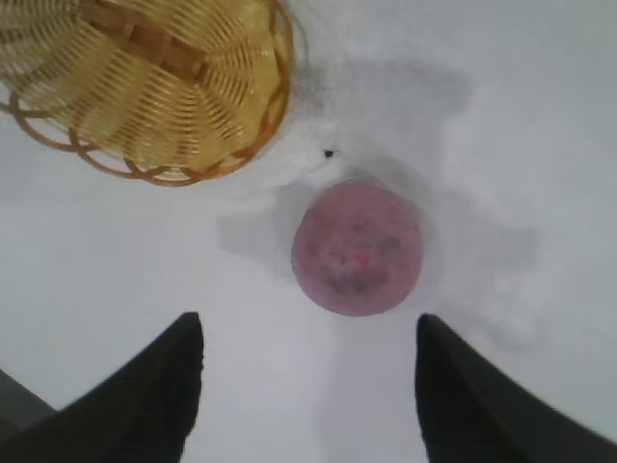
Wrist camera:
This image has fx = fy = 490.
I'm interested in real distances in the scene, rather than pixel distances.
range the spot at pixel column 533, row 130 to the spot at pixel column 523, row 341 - 109 millimeters
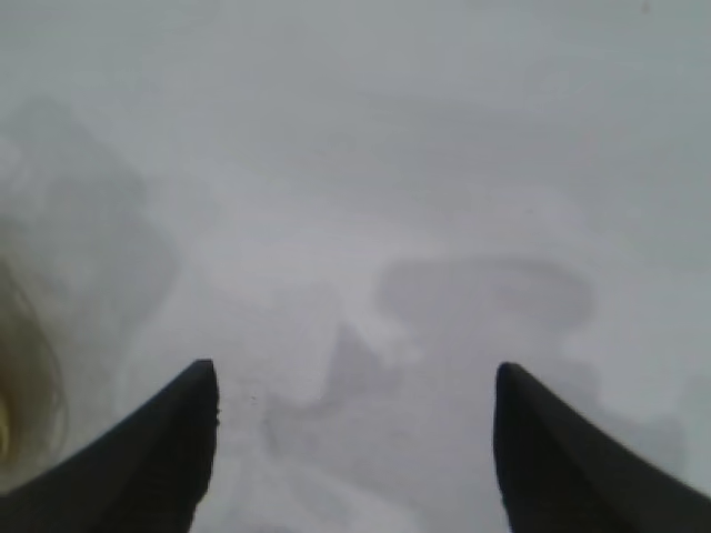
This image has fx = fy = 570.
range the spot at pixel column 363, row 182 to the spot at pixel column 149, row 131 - 116 millimeters
